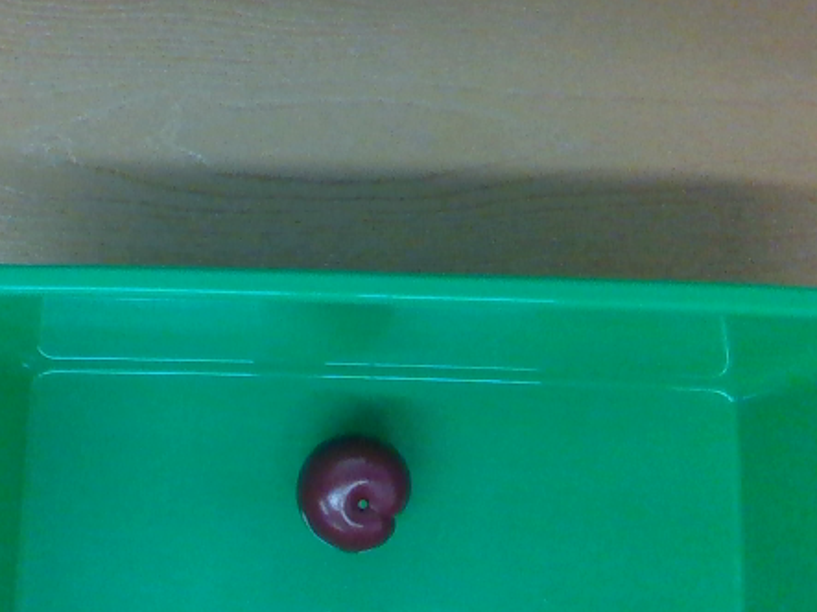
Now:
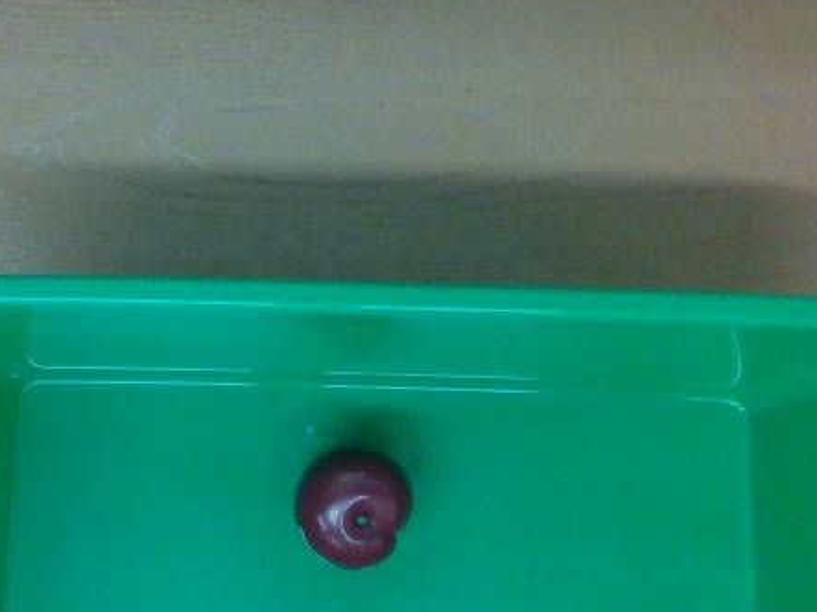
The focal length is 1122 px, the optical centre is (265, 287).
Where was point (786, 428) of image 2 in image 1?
[773, 416]
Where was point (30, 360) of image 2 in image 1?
[41, 350]
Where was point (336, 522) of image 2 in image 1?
[337, 506]
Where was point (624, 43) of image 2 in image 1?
[616, 44]
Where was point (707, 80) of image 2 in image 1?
[697, 80]
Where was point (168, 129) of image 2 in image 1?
[174, 128]
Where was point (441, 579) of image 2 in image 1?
[439, 563]
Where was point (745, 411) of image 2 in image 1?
[734, 401]
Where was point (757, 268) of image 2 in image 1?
[745, 262]
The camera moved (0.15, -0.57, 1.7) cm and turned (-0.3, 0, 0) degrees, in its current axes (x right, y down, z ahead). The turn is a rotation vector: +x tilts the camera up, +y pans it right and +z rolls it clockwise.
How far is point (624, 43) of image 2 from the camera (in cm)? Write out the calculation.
Same point in image 1: (616, 44)
Lens distortion: small
With the camera's turn undone = (616, 44) rotated by (0.3, 0, 0) degrees = (616, 38)
Shift in x = 616 − 624 = -8 px, too small to triangulate
Depth ≈ 56.0 cm
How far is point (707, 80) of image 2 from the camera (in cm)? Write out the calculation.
Same point in image 1: (697, 80)
Lens distortion: small
With the camera's turn undone = (697, 80) rotated by (0.3, 0, 0) degrees = (697, 74)
Shift in x = 697 − 707 = -10 px
Pixels from centre = 697 − 265 = 432 px
Depth = (focal length × move right − pixels from centre × move ahead) ÷ shift = (1122 × 0.15 − 432 × 1.7) ÷ (-10) = (168.3 − 734.4) ÷ (-10) = -566.1 ÷ (-10) = 56.6 cm
